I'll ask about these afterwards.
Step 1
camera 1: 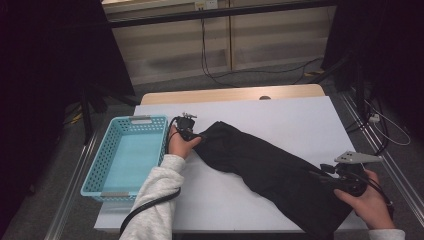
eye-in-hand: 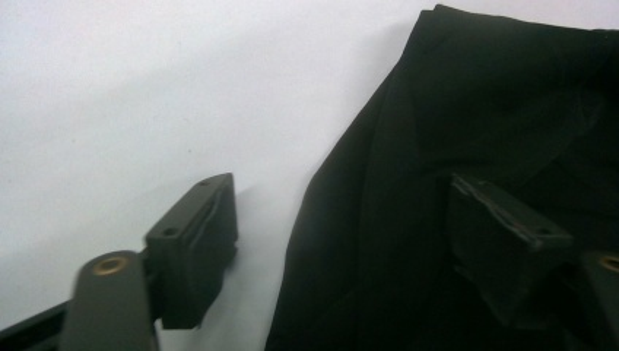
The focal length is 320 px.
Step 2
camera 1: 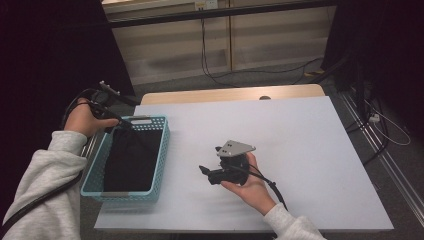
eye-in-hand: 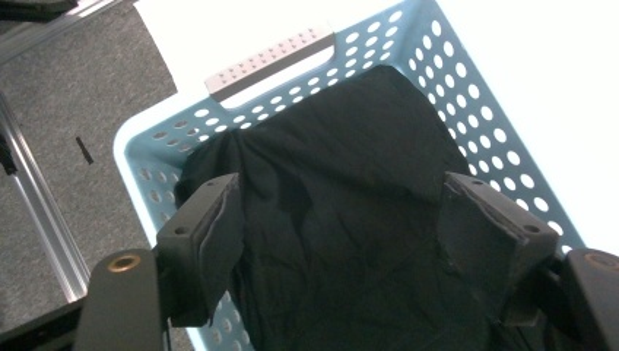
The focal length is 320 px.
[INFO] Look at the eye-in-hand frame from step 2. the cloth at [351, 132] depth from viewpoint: 9.1 inches.
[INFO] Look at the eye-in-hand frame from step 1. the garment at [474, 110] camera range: 4.8 inches.
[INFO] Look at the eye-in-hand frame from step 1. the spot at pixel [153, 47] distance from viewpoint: 5.1 inches.
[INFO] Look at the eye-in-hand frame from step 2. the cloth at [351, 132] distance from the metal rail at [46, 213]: 41.1 inches.
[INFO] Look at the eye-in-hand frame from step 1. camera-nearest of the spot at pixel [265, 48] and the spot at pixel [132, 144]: The spot at pixel [132, 144].
